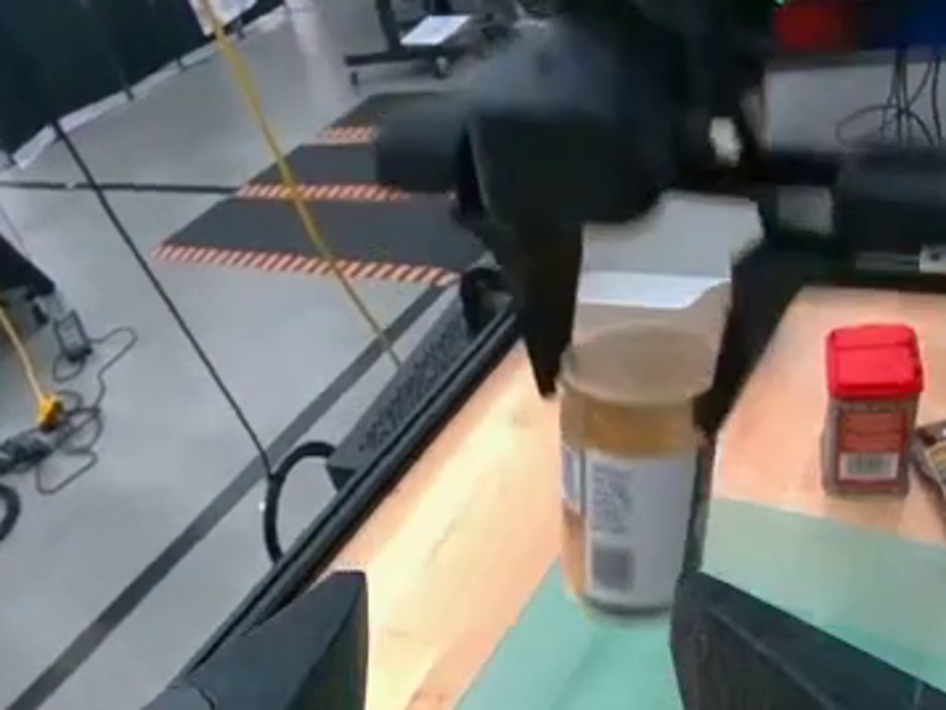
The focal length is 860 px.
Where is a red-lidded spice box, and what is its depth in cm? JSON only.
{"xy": [875, 377], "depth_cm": 46.3}
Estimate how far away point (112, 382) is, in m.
2.601
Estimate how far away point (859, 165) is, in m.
0.220
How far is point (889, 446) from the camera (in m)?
0.481
